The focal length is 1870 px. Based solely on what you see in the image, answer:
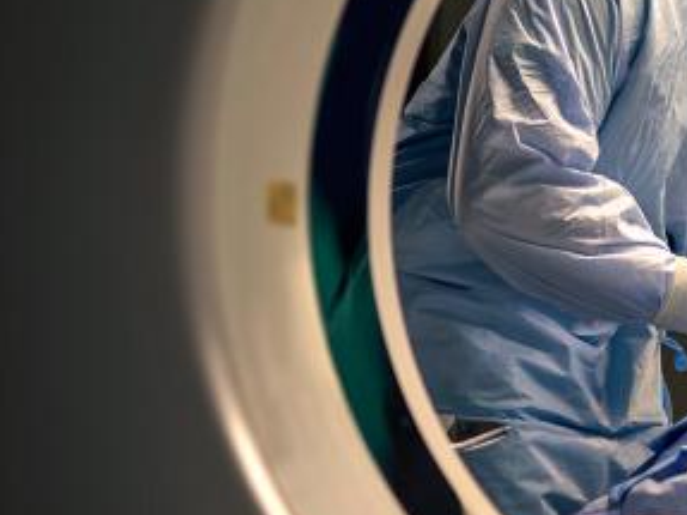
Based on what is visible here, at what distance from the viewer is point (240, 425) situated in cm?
57

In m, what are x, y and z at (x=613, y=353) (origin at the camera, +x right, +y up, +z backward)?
(0.26, -0.09, -1.81)

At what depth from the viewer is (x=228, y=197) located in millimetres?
568

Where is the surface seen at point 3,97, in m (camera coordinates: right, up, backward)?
(-0.10, 0.05, -0.53)

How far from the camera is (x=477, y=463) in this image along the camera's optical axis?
1.69 metres

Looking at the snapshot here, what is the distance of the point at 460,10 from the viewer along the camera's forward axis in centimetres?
408

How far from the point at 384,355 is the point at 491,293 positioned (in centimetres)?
74

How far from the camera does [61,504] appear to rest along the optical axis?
547 mm

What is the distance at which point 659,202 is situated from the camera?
1.88 meters

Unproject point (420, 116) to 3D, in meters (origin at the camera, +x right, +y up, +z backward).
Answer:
(0.07, 0.14, -1.84)

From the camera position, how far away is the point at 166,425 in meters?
0.55

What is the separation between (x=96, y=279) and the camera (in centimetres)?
54

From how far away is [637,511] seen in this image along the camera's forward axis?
5.77ft

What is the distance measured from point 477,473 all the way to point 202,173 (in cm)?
118
